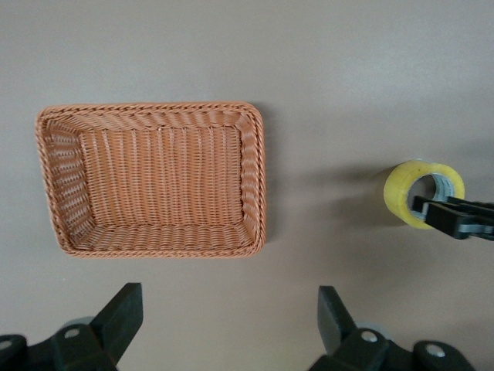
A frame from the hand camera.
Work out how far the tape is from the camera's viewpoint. About 47.5 centimetres
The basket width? About 24.4 centimetres
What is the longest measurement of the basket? About 34.6 centimetres
